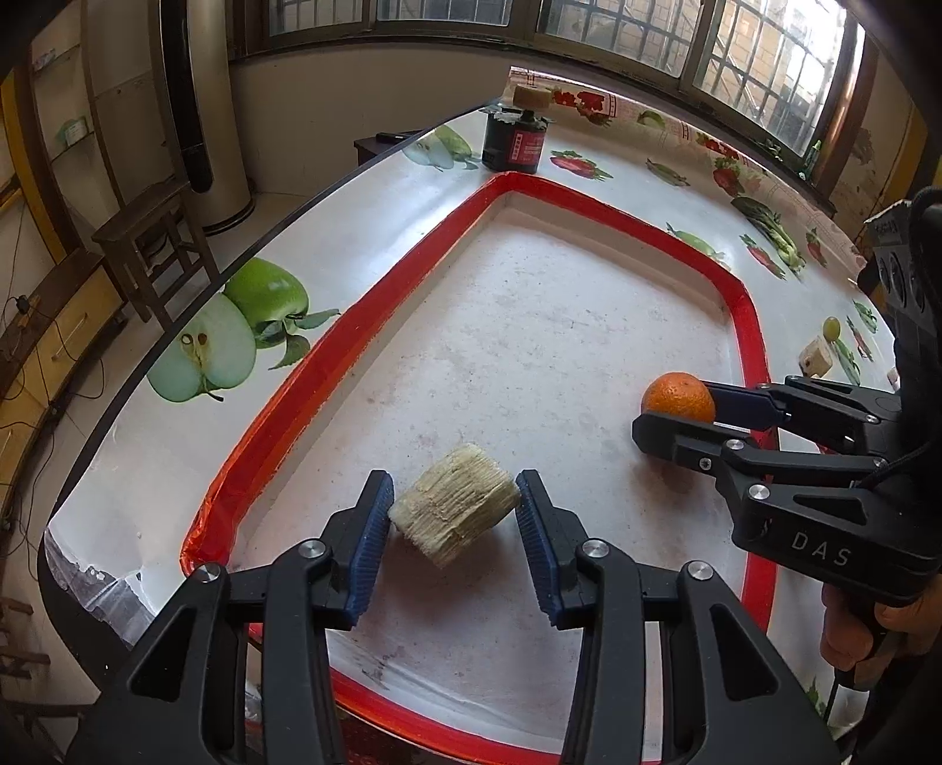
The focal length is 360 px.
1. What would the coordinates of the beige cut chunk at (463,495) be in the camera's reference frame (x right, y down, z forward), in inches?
0.1, 1.3, 4.2
